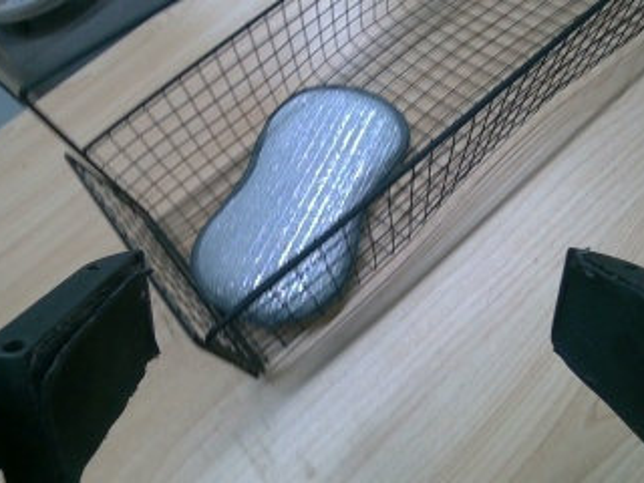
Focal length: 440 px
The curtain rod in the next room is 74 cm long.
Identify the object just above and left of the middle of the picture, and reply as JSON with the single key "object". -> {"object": "sponge"}
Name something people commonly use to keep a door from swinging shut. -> A doorstop
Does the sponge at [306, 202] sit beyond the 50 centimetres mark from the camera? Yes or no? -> no
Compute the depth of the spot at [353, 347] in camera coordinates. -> about 23.5 centimetres
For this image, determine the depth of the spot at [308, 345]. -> about 24.0 centimetres
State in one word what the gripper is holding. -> Nothing
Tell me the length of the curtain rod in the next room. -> The curtain rod is 74 cm long.
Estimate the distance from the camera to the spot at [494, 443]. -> about 20.3 centimetres
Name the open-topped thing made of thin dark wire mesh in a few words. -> A wire basket
